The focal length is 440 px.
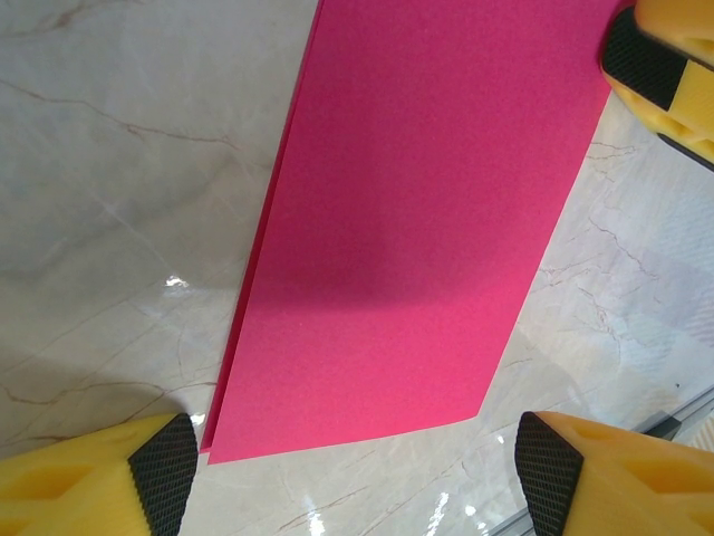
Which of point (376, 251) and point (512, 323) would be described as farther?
point (512, 323)

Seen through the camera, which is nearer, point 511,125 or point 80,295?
point 80,295

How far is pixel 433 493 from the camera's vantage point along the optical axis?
183 millimetres

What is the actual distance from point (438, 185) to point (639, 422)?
373 millimetres

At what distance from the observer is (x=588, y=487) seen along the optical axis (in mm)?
67

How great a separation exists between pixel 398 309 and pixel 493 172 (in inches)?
1.64

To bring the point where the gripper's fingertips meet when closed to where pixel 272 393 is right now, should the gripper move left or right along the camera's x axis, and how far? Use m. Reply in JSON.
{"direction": "left", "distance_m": 0.019}

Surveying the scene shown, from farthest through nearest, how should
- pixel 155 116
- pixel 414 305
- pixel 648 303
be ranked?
pixel 648 303
pixel 414 305
pixel 155 116

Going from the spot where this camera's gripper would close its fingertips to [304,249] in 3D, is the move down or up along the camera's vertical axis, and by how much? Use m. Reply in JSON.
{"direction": "up", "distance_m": 0.039}

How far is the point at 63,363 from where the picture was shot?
0.236 ft

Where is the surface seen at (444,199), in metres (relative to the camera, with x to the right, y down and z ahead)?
(0.022, -0.017, 0.104)

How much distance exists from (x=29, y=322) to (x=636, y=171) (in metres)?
0.182

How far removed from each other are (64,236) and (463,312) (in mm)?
100

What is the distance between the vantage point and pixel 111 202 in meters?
0.065

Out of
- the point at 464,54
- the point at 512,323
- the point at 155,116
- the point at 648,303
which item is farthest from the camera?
the point at 648,303

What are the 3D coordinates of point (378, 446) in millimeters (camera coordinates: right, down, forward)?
(9, 57, 141)

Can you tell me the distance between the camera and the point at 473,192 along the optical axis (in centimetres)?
10.8

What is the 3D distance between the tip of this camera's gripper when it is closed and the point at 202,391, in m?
0.033

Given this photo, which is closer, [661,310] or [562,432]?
[562,432]

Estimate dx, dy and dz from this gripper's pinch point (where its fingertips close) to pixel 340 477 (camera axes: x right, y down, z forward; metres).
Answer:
(-0.004, 0.030, 0.043)

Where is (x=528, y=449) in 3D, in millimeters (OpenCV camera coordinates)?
(36, 36, 88)

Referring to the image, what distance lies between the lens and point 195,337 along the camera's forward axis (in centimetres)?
8.4

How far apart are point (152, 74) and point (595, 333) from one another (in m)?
0.212

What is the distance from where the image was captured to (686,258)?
0.769ft

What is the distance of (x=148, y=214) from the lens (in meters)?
0.069

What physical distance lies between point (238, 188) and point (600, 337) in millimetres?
204

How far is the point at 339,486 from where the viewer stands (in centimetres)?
13.8
